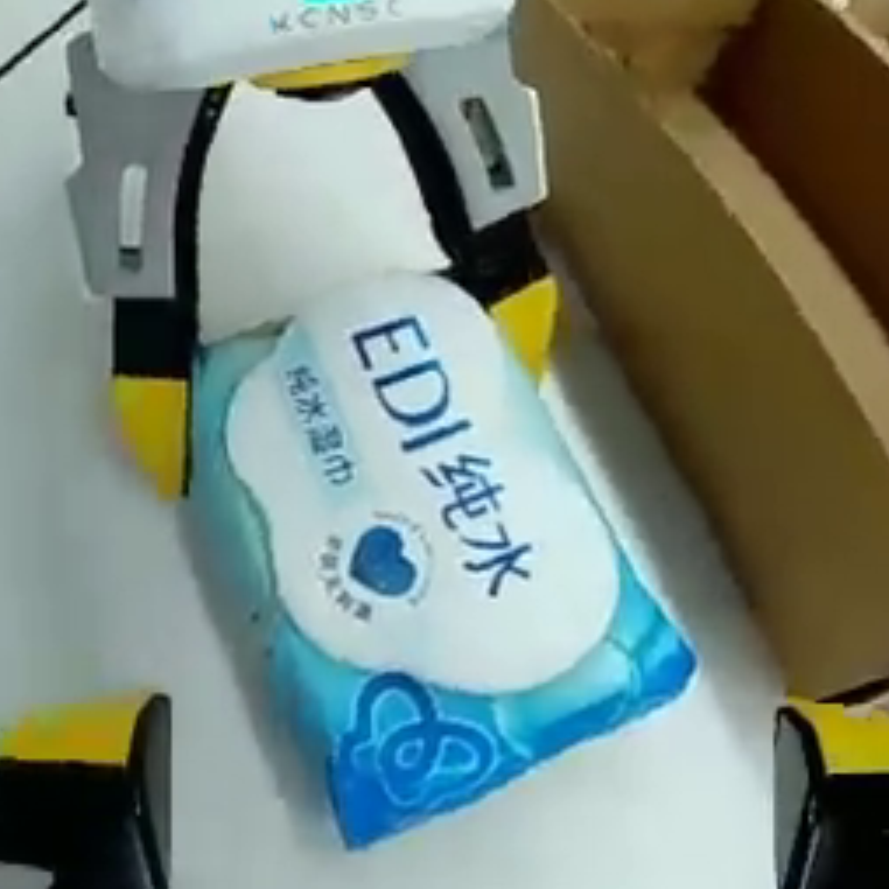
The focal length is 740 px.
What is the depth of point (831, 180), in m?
0.310
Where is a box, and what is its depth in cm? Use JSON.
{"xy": [852, 334], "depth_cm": 29.0}
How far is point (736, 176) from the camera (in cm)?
33.2
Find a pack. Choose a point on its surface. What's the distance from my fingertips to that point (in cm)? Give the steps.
Where the fingertips would meet: pixel (508, 680), depth ≈ 12.8 cm
Pack: pixel (432, 579), depth ≈ 15.1 cm
Ahead = object depth − fingertip depth = 15.1 − 12.8 = 2.3 cm
Right of the fingertips ≈ -1.4 cm
Down from the fingertips ≈ -1.3 cm
Total distance = √(ahead² + right² + down²) = √(2.3² + (-1.4)² + (-1.3)²) = 3.0 cm
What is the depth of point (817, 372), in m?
0.167
